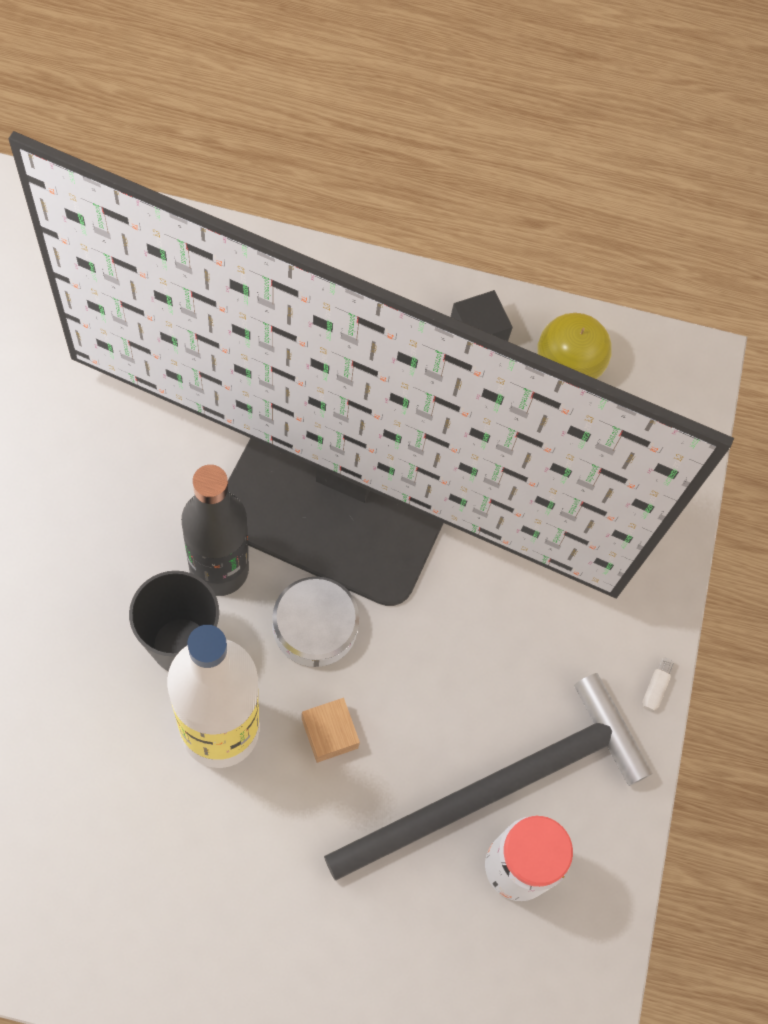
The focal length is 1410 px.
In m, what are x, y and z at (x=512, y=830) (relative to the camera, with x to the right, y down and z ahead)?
(0.113, 0.279, 1.232)

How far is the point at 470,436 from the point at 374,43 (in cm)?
159.2

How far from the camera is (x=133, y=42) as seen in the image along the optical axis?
2.525 m

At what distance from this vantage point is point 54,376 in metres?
1.482

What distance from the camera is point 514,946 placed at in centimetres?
130.7

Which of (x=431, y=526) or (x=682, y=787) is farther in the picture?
(x=682, y=787)

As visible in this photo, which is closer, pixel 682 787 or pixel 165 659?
pixel 165 659

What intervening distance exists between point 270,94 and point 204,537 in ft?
4.785

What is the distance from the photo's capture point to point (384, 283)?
1.552 m

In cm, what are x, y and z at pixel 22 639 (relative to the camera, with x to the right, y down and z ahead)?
(-35.4, 12.5, 137.7)

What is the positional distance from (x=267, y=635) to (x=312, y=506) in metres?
0.142

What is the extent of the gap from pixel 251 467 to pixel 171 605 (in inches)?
6.99

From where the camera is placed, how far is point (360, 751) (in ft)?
4.469

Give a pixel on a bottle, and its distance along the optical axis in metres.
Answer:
(216, 532), 1.262 metres

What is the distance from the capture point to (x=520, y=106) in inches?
99.94

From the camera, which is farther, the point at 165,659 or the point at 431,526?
the point at 431,526

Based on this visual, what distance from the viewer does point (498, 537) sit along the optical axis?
1.351 meters

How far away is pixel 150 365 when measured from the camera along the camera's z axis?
4.395 feet

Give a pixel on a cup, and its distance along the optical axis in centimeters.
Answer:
[171,613], 137.6 centimeters
